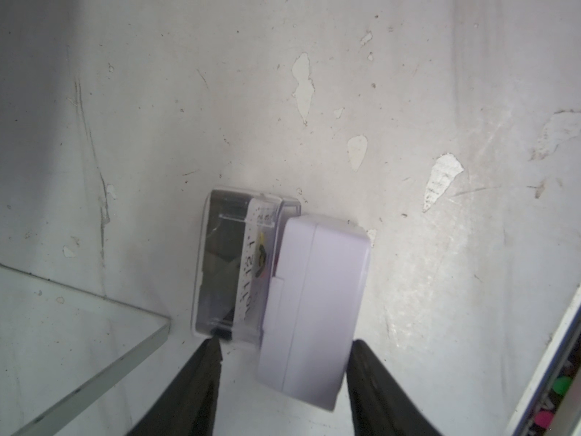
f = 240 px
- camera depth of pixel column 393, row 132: 13.6 cm
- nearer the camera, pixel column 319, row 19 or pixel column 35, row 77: pixel column 319, row 19
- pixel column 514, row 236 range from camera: 12.9 cm
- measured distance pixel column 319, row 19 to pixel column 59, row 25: 18.2 cm
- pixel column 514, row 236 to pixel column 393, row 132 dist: 8.0 cm
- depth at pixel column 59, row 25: 16.8 cm
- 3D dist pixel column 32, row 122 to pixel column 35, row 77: 3.0 cm
